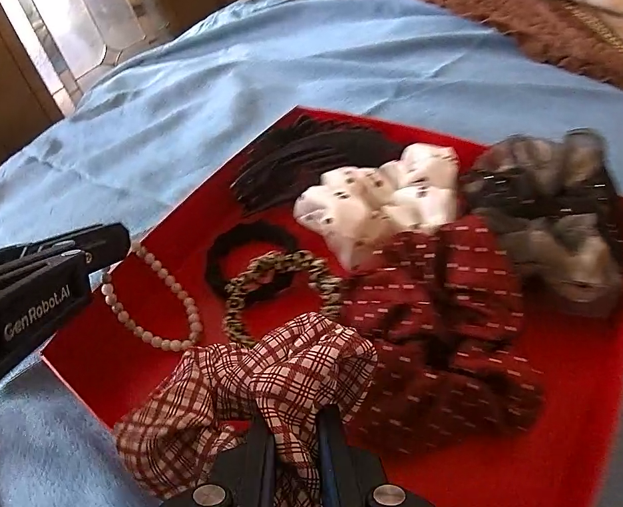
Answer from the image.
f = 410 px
Determine whether the spot at pixel (247, 358) or the spot at pixel (105, 321) is closer to the camera.
=> The spot at pixel (247, 358) is nearer the lens.
In three-dimensional space, how far apart are the spot at pixel (84, 150) and the spot at pixel (105, 321)?
=> Approximately 29.0 cm.
The spot at pixel (472, 131) is how far from the camera?
=> Depth: 29.5 cm.
